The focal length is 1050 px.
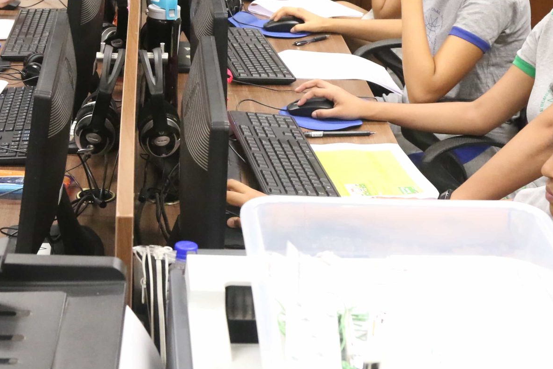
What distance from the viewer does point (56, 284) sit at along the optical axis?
1.10 m

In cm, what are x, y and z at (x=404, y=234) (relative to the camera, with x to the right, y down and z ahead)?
(15, 6, 124)

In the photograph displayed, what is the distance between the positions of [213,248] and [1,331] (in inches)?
19.7

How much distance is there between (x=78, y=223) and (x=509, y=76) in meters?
1.13

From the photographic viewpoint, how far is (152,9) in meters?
2.26

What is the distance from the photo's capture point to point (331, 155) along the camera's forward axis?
2.19 m

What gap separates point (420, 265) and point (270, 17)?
2.12m

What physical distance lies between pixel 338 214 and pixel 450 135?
1395 mm

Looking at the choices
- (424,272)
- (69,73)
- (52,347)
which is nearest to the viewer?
(52,347)

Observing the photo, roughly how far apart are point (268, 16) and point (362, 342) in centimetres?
231

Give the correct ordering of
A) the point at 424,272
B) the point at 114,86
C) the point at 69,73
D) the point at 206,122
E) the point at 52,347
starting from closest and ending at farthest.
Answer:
the point at 52,347
the point at 424,272
the point at 206,122
the point at 69,73
the point at 114,86

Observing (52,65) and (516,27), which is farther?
(516,27)

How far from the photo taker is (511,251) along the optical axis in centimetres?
125

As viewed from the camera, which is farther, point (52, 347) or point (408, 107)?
point (408, 107)

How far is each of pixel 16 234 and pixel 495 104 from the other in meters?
1.21

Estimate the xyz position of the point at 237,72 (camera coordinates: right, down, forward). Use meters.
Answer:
(-0.10, -0.28, 2.64)

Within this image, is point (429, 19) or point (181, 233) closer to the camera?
point (181, 233)

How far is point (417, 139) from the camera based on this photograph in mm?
2642

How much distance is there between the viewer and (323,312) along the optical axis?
103 centimetres

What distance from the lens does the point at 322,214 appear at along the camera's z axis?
4.04 feet

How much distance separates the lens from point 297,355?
38.1 inches

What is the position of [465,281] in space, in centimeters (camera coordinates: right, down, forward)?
(20, 10, 115)

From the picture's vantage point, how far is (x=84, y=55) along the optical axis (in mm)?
2013
